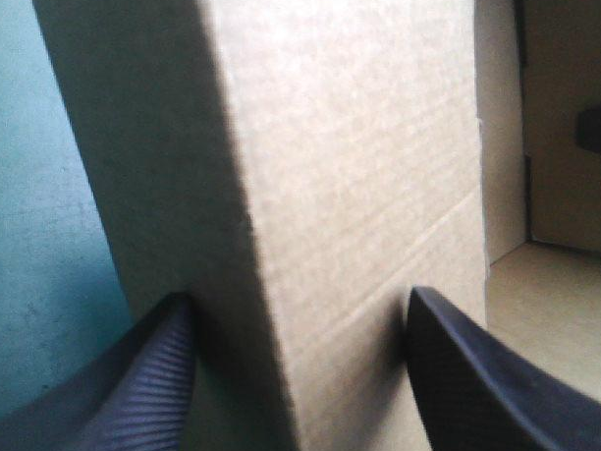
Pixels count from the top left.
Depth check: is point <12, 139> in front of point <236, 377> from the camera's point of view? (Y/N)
N.

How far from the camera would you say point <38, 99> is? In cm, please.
30.9 centimeters.

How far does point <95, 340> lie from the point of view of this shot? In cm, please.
29.2 centimeters.

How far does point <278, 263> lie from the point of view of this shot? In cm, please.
9.0 centimeters.

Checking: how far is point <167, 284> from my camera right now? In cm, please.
12.6 centimeters.

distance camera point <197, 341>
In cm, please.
11.9 centimeters.

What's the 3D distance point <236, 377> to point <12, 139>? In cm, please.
26.2 centimeters.

